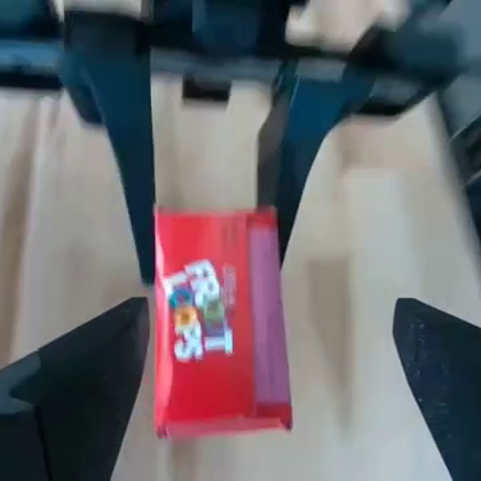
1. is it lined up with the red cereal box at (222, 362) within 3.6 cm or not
yes
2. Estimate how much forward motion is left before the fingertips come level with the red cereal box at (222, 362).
Still 6 mm.
